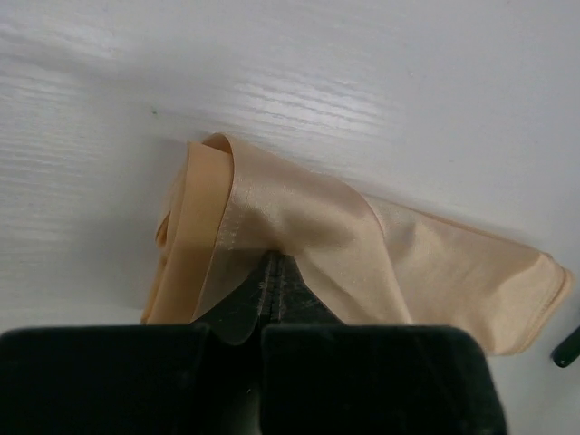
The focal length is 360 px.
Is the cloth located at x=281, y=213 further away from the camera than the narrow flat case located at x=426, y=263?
No.

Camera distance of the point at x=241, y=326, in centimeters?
Looks like 7.6 centimeters.

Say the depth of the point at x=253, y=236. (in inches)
About 5.4 inches.

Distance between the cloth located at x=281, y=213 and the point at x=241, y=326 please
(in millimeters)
Somewhere around 67 millimeters.

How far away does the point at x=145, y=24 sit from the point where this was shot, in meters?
I'd estimate 0.129 meters.

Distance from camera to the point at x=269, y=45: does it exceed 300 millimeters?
No.

